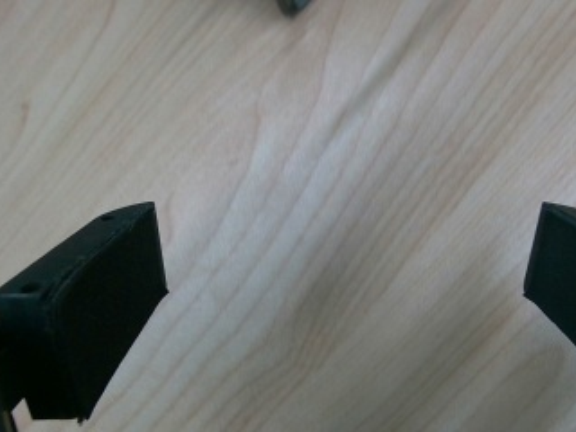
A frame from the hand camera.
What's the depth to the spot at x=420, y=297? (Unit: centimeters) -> The camera is 12.2 centimeters from the spot at x=420, y=297.
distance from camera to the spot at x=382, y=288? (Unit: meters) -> Estimated at 0.126 meters.
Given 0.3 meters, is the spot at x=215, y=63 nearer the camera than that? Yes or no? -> Yes.
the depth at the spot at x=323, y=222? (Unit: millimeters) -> Somewhere near 136 millimeters.
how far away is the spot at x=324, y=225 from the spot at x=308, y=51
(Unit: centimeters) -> Roughly 7.0 centimeters.
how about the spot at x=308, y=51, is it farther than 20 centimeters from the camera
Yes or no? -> No.
